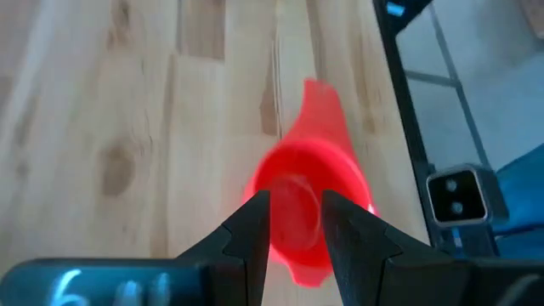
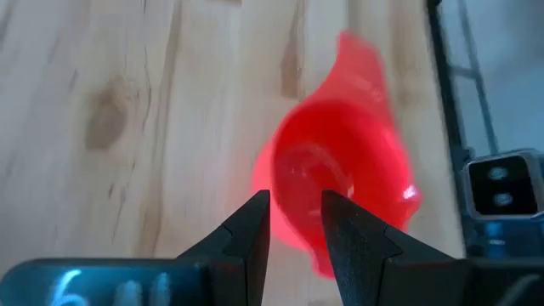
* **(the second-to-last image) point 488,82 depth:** 190.6 cm.
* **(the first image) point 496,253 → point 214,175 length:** 22.3 cm.
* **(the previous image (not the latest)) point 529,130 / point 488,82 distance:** 41.3 cm.
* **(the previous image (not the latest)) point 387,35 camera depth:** 33.2 cm.
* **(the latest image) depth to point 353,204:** 9.1 cm.
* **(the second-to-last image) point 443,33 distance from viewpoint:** 195.7 cm.
